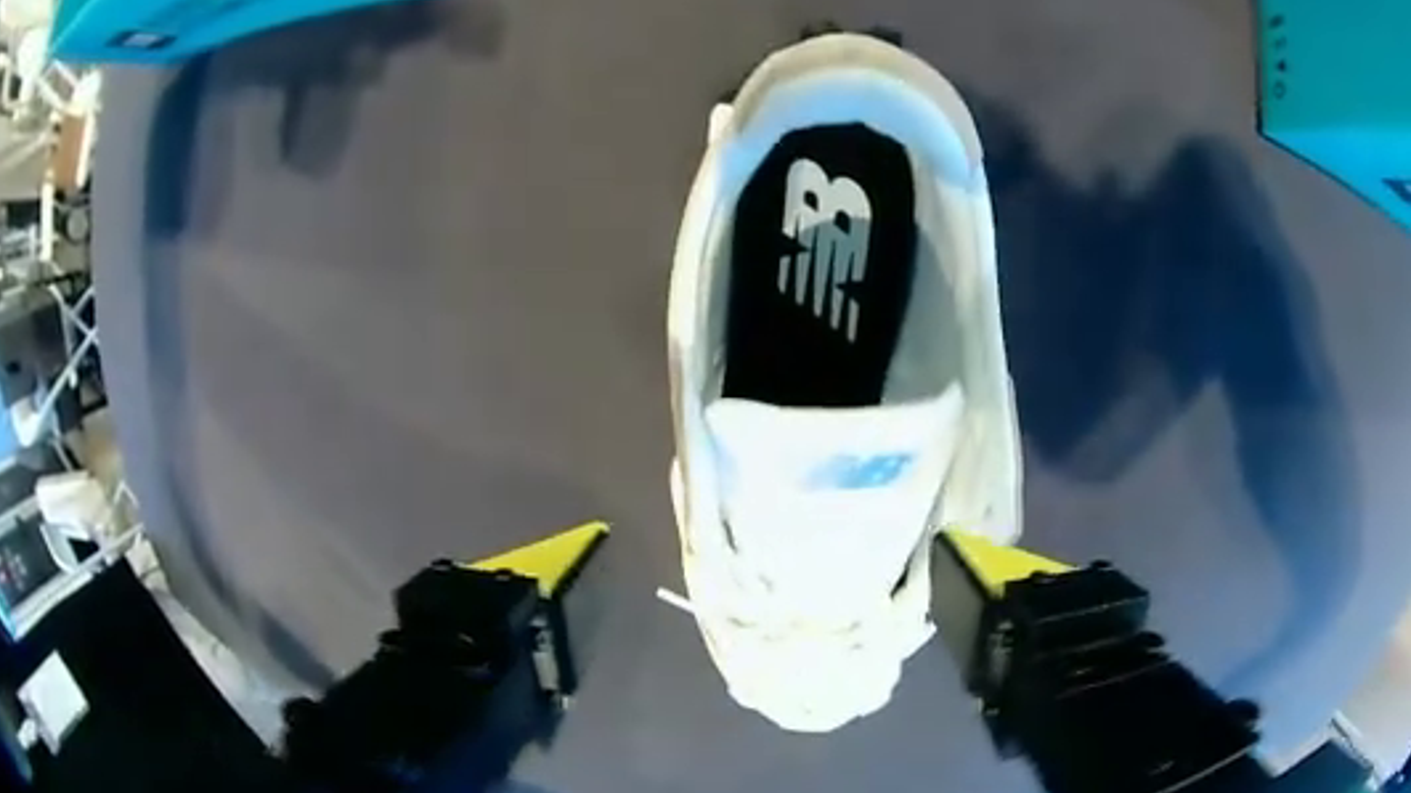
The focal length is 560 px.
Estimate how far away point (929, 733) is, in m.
0.287
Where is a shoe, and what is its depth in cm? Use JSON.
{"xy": [847, 430], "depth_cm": 12.6}
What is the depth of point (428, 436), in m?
0.251
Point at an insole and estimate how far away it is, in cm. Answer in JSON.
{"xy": [823, 232], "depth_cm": 18.0}
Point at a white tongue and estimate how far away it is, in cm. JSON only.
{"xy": [828, 491], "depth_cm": 13.4}
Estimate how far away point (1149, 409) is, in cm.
23.4
